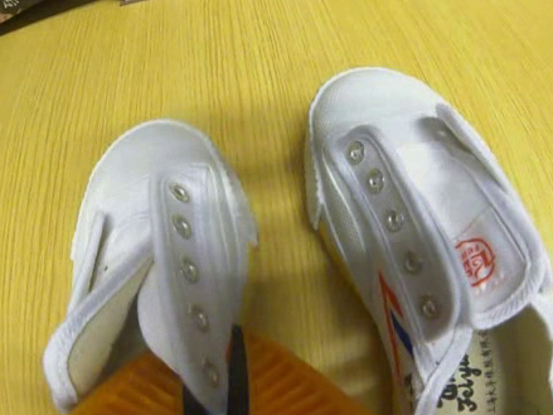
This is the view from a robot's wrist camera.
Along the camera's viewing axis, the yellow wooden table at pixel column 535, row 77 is 22.8 centimetres out.
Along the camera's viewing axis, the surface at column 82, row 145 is 25.6 centimetres out.
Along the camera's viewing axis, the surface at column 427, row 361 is 12.6 centimetres out.
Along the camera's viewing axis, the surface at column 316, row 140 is 18.7 centimetres out.
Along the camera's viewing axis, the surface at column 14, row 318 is 21.5 centimetres out.
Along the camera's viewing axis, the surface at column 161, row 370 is 11.3 centimetres out.
